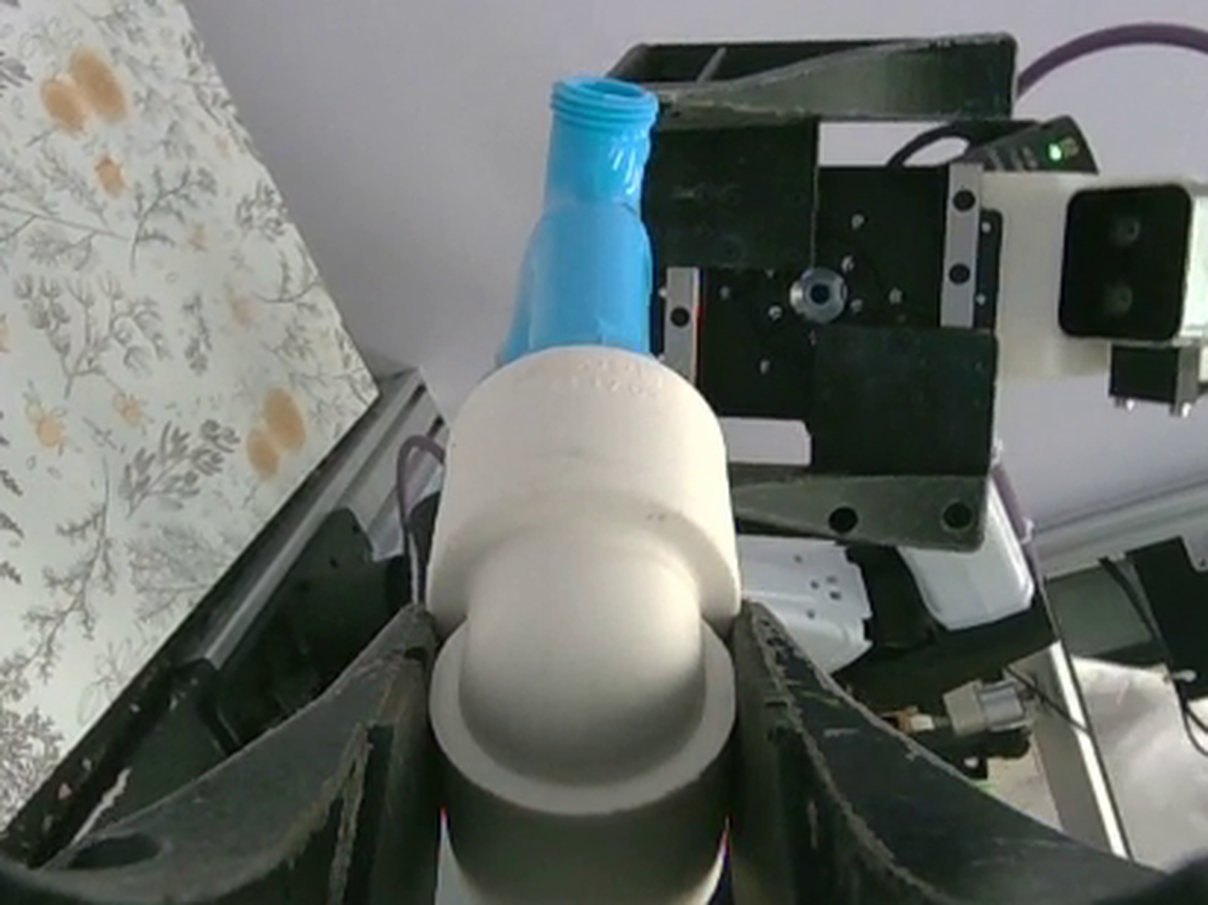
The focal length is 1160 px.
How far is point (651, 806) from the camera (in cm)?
11.5
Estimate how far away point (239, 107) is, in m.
0.788
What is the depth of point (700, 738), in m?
0.119
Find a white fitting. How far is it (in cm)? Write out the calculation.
Location: (583, 550)
Opposite edges: (439, 655), (727, 655)
Span in the image = 727 - 439 = 288 px
Real span: about 3.2 cm
Distance = focal length * real span / span in the image = 1160 * 3.2 / 288 = 12.9 cm
